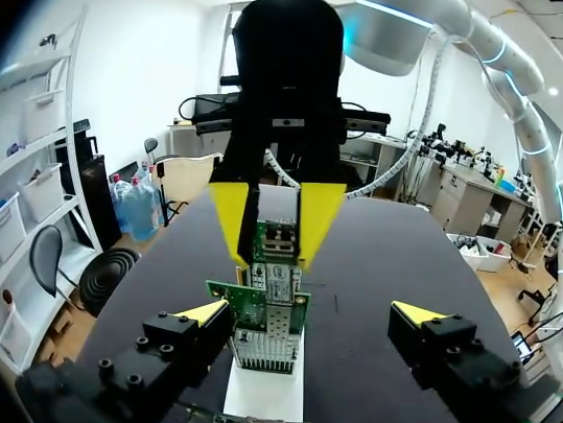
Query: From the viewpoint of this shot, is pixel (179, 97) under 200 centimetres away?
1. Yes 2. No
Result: 2.
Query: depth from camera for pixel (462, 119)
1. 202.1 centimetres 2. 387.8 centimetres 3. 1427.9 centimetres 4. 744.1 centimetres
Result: 1.
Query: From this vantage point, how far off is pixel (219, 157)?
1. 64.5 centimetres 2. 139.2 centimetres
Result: 2.
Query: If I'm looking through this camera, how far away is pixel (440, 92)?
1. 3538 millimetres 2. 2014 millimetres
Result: 2.
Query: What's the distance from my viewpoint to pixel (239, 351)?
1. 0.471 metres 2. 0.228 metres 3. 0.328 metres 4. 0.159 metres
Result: 4.
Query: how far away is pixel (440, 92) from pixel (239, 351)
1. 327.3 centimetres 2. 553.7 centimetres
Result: 1.
